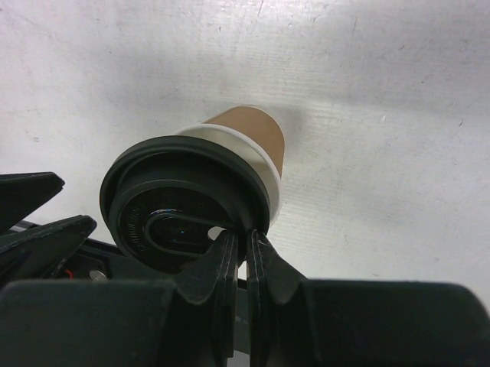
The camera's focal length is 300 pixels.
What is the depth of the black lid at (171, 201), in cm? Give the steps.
True size ~ 7.7 cm
Endpoints: (109, 230), (249, 166)
Apparent size = sqrt((249 - 109)**2 + (230 - 166)**2) = 154 px
Distance from the camera = focal length * true size / apparent size = 300 * 7.7 / 154 = 15.0 cm
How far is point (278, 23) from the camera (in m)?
0.222
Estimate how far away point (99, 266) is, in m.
0.419
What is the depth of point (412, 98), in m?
0.222
